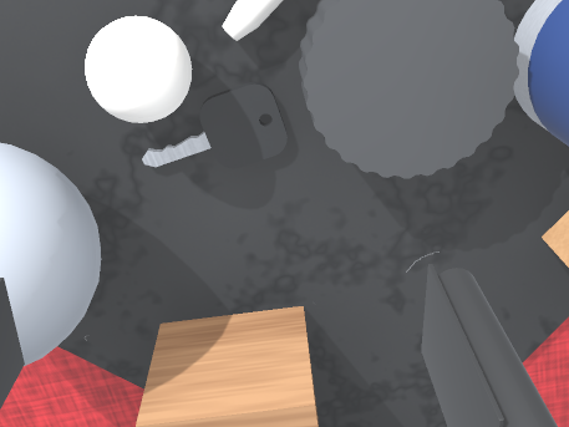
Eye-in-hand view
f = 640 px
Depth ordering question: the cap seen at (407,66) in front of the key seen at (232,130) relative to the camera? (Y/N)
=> Y
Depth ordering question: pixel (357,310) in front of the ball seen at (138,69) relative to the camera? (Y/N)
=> N
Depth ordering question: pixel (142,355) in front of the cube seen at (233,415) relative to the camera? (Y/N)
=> N
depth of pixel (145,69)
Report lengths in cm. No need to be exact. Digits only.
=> 17
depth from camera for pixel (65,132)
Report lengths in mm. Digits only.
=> 202
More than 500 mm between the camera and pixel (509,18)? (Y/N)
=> N
